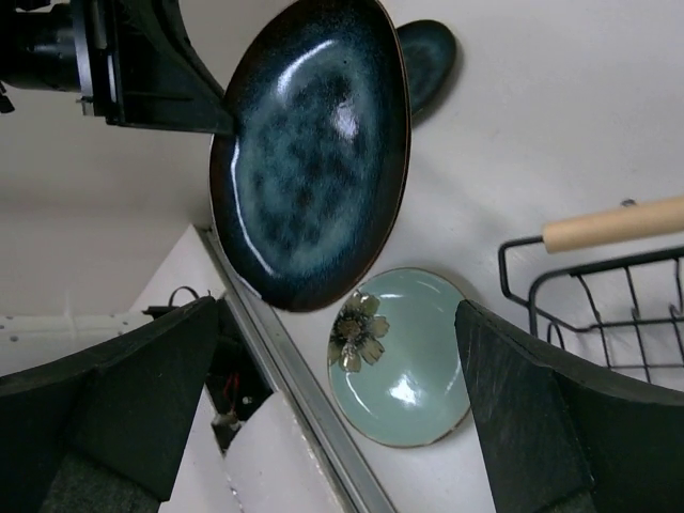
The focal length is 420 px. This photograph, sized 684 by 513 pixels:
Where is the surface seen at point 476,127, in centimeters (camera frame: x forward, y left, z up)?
(51.3, -15.3, 15.4)

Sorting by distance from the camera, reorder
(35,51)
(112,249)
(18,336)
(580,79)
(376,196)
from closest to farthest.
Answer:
(376,196), (35,51), (18,336), (580,79), (112,249)

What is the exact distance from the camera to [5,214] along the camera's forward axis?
628mm

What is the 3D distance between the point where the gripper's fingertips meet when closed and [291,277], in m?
0.132

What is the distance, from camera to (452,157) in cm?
52.2

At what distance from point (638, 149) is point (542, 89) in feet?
0.422

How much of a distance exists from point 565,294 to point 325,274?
0.895 feet

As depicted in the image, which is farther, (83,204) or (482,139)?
(83,204)

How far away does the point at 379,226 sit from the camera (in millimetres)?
226

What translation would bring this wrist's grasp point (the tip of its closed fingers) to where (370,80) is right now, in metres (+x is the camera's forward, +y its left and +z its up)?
(0.078, -0.016, 0.113)

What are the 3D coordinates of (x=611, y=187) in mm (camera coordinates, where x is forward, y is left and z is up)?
(409, -256, 65)

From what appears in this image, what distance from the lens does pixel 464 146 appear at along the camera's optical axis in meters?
0.516

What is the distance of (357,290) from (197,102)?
0.987 feet

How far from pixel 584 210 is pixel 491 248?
3.89 inches

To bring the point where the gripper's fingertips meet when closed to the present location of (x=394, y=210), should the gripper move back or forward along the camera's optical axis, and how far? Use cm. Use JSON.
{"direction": "forward", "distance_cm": 6.9}

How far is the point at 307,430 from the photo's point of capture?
1.781 feet

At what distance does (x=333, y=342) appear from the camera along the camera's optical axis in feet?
1.735

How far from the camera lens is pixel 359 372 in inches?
20.02

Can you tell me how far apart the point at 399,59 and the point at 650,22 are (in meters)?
0.383

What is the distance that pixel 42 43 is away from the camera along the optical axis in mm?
292

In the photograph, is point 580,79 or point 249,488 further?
point 249,488

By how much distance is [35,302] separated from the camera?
74.5cm

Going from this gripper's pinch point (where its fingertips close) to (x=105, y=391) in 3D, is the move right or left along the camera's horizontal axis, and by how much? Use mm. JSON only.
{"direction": "left", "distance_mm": 43}

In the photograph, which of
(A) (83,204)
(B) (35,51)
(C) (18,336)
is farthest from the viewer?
(A) (83,204)

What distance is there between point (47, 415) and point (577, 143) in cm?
49.0

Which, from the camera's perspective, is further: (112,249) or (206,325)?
(112,249)

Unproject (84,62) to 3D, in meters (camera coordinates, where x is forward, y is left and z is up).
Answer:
(0.278, 0.179, 0.128)
